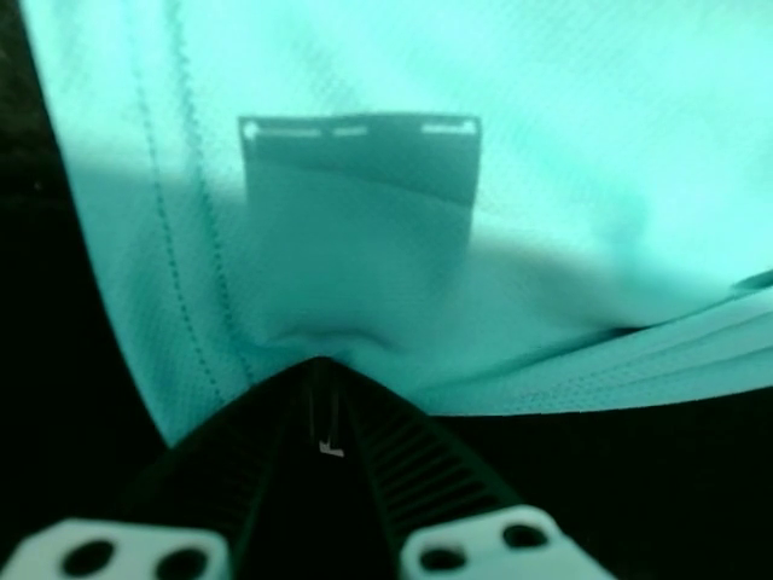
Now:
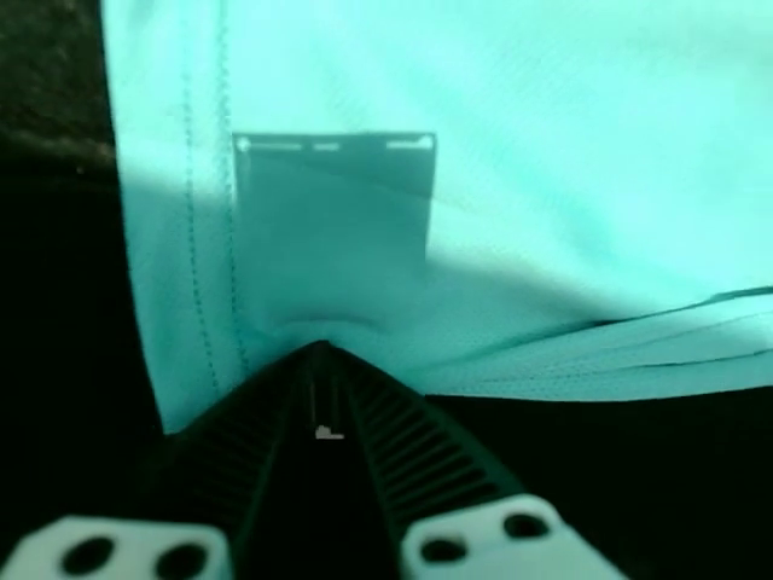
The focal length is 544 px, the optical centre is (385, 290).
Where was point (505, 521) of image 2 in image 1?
on the gripper
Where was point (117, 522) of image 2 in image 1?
on the gripper
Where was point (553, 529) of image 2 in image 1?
on the gripper
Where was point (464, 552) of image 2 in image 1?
on the gripper
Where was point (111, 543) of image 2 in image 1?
on the gripper
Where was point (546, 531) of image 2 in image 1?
on the gripper
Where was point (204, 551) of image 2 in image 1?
on the gripper
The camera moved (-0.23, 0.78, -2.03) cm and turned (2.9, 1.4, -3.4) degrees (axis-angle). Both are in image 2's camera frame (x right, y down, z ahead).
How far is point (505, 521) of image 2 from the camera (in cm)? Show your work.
Same point in image 1: it moves with the camera, so can't triangulate
Depth ≈ 7.8 cm
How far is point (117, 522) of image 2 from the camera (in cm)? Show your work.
Same point in image 1: it moves with the camera, so can't triangulate
Depth ≈ 7.5 cm
